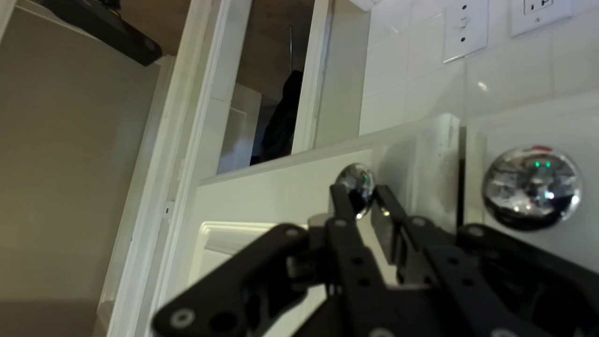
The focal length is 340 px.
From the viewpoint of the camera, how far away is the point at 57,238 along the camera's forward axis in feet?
8.138

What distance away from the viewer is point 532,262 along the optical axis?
103 mm

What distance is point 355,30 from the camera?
0.820 metres

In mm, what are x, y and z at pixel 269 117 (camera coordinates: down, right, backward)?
(-519, -320, -3478)

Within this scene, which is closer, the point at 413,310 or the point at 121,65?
the point at 413,310

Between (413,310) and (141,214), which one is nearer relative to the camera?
(413,310)

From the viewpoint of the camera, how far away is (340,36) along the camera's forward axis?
0.864 meters

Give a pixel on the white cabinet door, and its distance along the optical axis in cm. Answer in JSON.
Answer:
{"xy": [280, 196], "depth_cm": 28.1}

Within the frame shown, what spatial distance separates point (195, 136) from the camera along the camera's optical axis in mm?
1674

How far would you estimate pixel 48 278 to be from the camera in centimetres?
242.4

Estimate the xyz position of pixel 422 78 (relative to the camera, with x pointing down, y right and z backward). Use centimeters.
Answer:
(-16.0, 21.7, -61.1)

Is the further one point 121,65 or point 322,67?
point 121,65

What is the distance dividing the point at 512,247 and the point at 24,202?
302.1 cm

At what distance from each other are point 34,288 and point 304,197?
291.7 centimetres

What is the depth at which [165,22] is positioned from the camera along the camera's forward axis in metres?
2.489

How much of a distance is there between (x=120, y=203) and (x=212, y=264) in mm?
2793

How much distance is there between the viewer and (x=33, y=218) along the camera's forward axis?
240.4 cm
